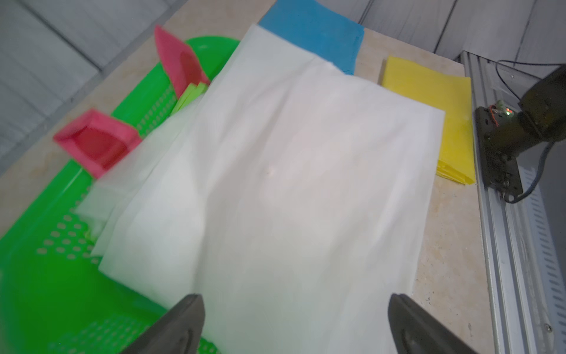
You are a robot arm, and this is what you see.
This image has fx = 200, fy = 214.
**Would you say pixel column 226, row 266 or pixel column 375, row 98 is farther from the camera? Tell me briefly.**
Pixel column 375, row 98, by depth.

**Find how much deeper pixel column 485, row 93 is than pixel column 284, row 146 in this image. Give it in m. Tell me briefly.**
Roughly 0.291 m farther from the camera.

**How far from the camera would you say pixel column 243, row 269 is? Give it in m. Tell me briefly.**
Close to 0.170 m.

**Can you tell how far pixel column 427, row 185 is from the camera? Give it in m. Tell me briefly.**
Somewhere near 0.198 m.

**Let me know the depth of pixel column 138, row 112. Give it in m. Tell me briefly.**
About 0.211 m.

